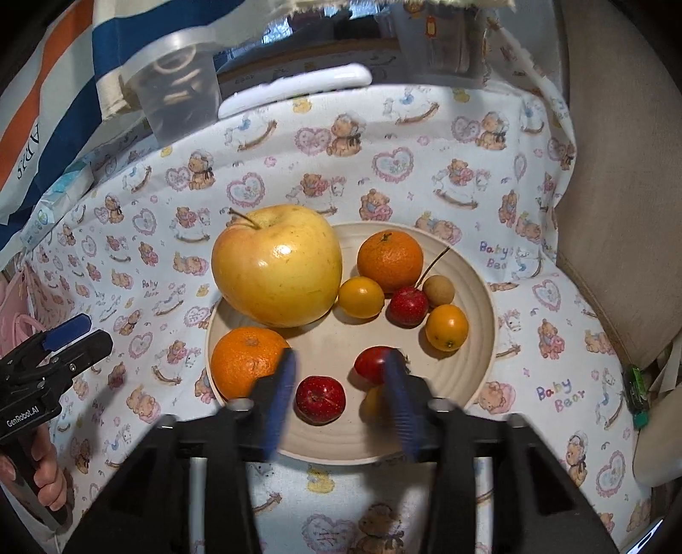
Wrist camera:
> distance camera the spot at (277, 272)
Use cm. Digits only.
14
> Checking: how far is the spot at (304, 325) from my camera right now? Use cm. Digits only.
19
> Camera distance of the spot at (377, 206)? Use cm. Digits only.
23
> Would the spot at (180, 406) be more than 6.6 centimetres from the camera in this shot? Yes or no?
yes
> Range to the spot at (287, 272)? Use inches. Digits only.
6
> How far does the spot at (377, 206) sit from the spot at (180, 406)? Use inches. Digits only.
9
